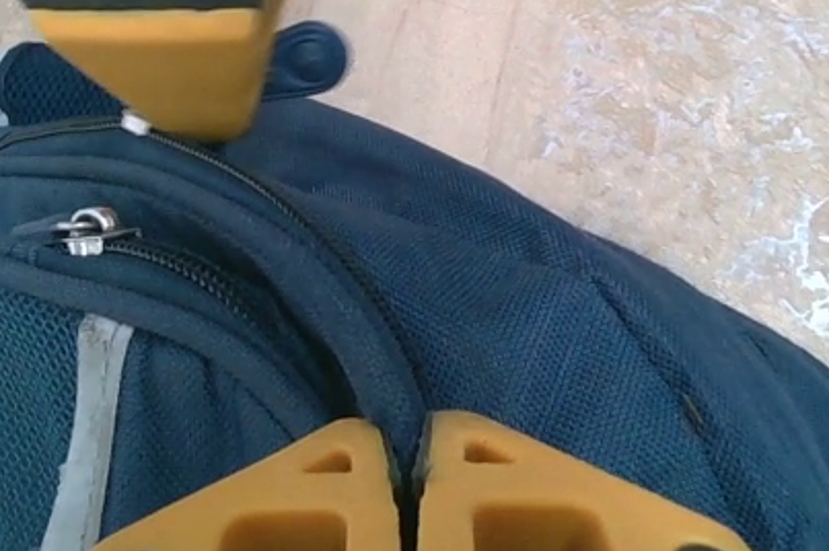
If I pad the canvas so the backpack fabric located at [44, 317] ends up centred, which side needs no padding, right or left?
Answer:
right
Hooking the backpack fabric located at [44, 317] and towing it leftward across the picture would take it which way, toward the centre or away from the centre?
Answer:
away from the centre
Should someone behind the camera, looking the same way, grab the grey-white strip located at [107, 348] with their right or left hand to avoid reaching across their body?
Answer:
left
